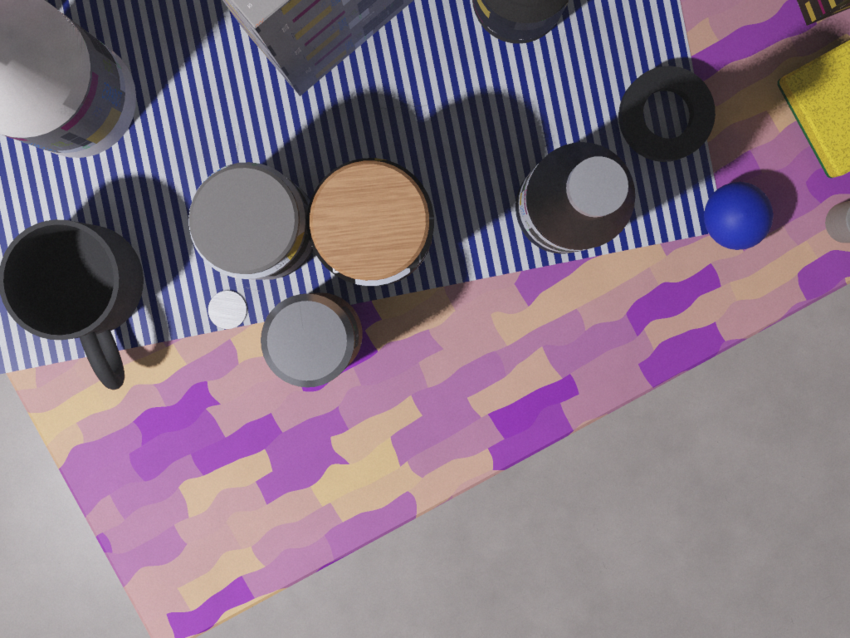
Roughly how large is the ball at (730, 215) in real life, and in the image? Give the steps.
Real span ≈ 4.2 cm
Endpoints: (704, 215), (773, 215)
Span in pixels = 773 - 704 = 69 px
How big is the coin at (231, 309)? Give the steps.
Real span ≈ 2.4 cm
Endpoints: (208, 309), (246, 309)
Span in pixels = 246 - 208 = 38 px
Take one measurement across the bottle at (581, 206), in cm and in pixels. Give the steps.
Real span ≈ 5.9 cm
Endpoints: (538, 163), (613, 238)
Span in pixels = √((613 - 538)² + (238 - 163)²) = 106 px
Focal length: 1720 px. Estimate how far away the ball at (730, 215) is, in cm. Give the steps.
Depth = focal length × real span / span in pixels = 1720 × 4.2 / 69 = 104.7 cm
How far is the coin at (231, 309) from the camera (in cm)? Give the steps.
Depth = focal length × real span / span in pixels = 1720 × 2.4 / 38 = 108.6 cm
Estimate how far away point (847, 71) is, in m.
1.07
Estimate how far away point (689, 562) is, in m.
1.85
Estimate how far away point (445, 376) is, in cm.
110.1
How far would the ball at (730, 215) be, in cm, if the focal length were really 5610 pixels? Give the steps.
Depth = focal length × real span / span in pixels = 5610 × 4.2 / 69 = 341.5 cm
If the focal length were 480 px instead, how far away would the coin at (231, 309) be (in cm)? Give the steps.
Depth = focal length × real span / span in pixels = 480 × 2.4 / 38 = 30.3 cm
